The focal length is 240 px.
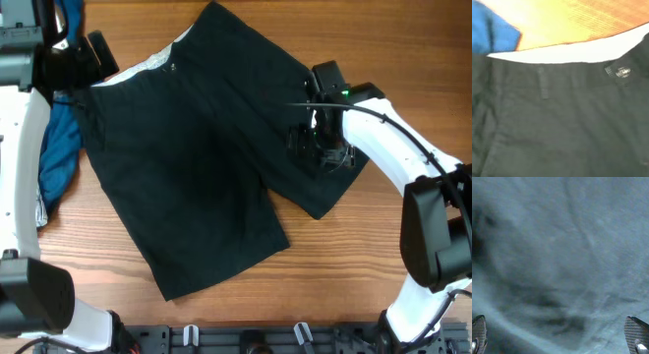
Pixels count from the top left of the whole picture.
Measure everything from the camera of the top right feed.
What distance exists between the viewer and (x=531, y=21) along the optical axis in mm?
354

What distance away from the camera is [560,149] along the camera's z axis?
341 mm

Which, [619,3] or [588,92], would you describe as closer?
[588,92]

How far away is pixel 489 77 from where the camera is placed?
317mm

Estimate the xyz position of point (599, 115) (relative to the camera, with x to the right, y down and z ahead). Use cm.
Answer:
(5.7, 4.0, 36.2)

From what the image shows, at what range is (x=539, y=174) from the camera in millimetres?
329

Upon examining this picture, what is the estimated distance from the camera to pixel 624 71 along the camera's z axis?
0.377 metres

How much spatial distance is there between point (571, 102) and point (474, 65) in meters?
0.144

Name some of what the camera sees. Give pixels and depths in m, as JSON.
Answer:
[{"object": "small button", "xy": [622, 71], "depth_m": 0.376}]

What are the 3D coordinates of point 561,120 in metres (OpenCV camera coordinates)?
(0.001, 0.045, 0.347)

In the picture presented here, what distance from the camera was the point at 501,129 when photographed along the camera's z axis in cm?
32.4

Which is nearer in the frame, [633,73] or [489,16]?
[489,16]

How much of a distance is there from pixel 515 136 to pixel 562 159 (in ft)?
0.242

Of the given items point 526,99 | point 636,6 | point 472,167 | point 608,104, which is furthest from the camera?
point 636,6

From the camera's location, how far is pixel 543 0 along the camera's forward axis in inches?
14.30

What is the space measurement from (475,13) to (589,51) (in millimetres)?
173

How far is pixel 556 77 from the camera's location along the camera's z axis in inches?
13.89
